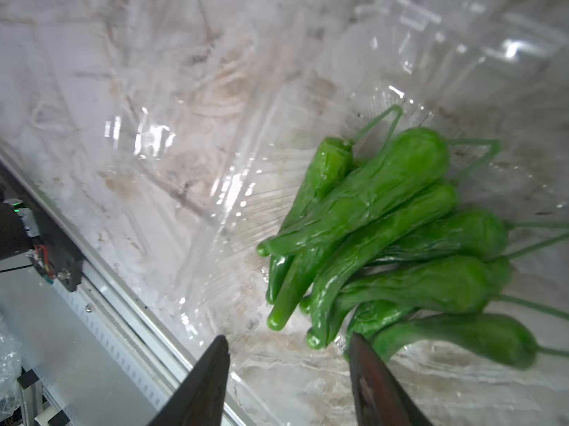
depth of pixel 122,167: 0.212 metres.
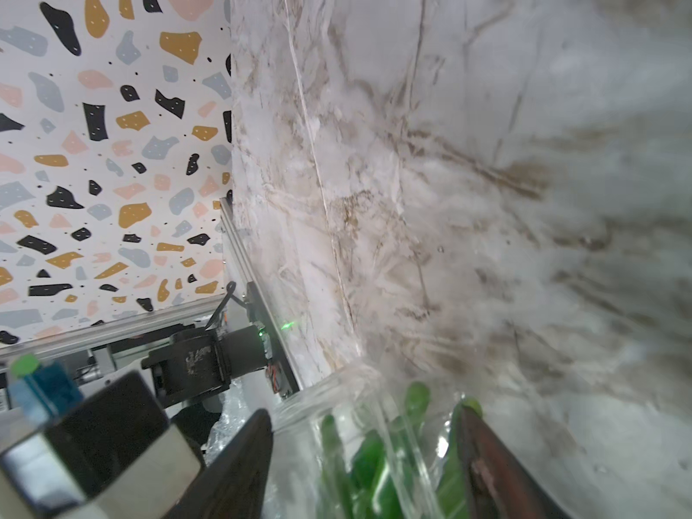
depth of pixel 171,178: 0.551 metres.
